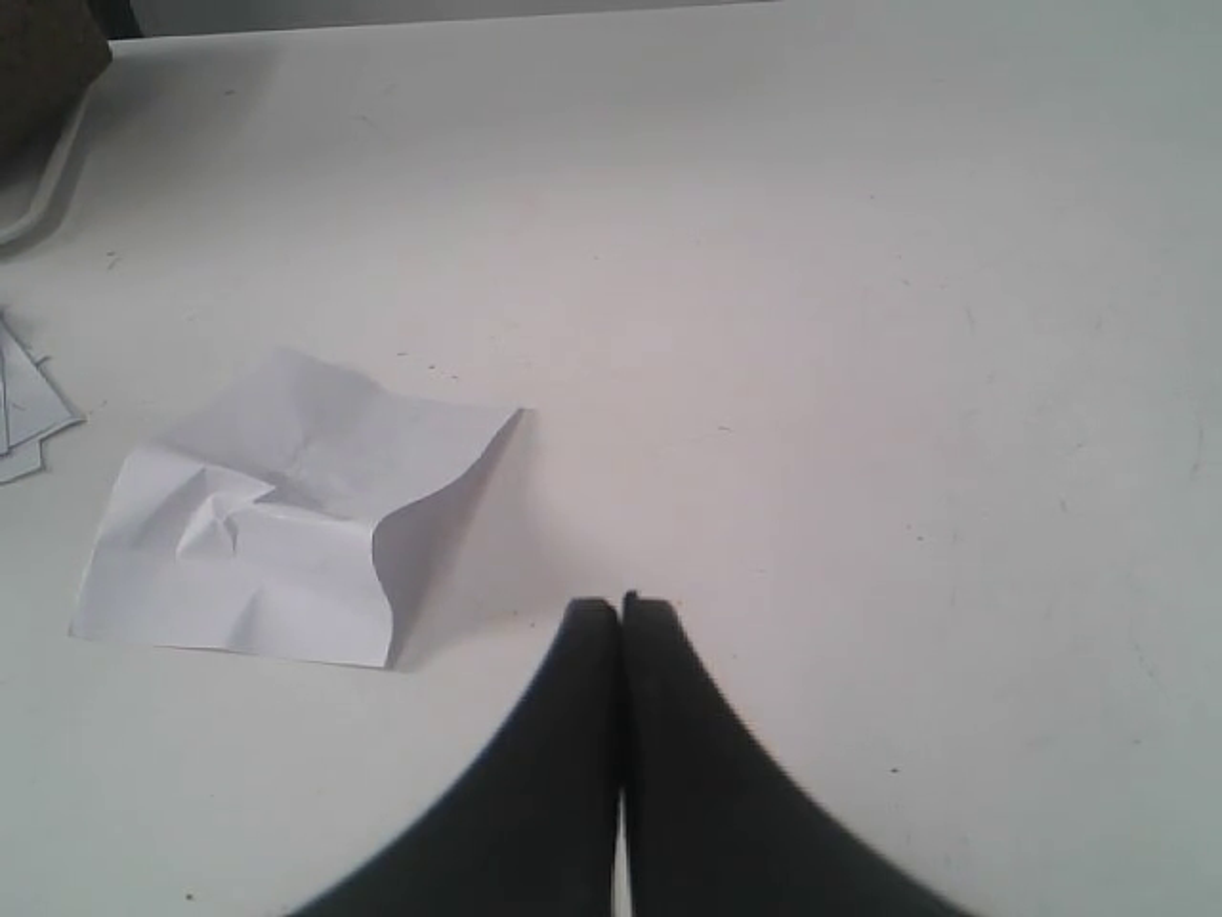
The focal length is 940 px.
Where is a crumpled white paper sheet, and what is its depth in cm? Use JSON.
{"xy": [289, 505], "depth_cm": 29.0}
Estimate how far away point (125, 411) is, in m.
0.366
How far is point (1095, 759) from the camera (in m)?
0.244
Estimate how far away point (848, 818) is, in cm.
23.6
